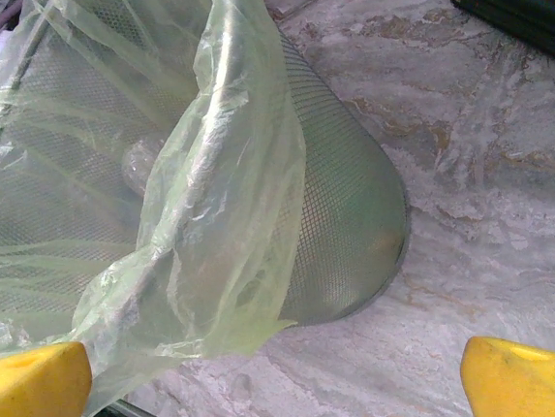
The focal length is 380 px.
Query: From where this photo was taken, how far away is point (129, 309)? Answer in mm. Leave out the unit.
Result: 121
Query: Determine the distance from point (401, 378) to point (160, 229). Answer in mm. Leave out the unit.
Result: 301
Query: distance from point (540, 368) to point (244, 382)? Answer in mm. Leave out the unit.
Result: 412
